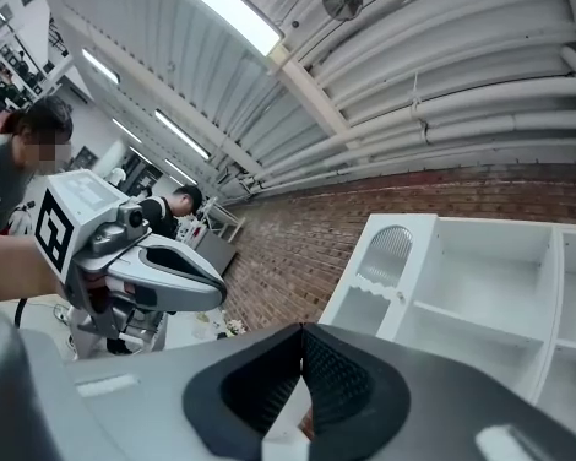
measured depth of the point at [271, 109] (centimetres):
198
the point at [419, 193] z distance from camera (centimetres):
106
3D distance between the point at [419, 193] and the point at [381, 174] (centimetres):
46
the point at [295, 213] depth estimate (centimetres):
218
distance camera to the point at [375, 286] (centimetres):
63
